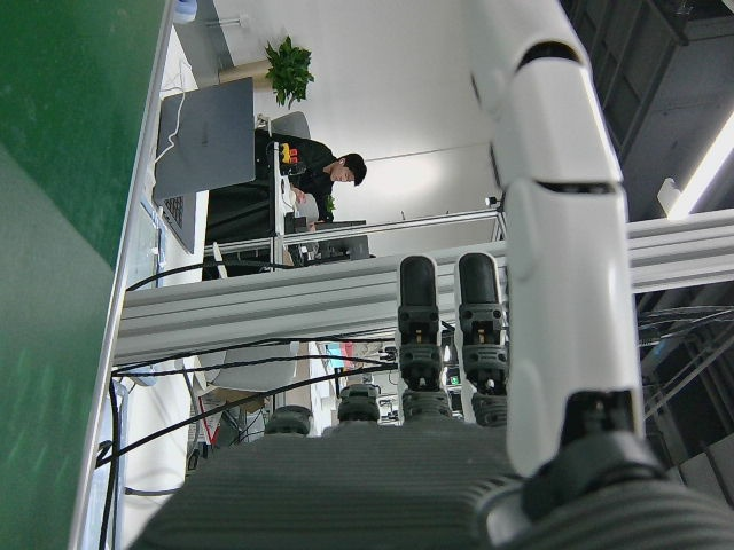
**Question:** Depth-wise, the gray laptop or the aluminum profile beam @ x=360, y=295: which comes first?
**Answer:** aluminum profile beam

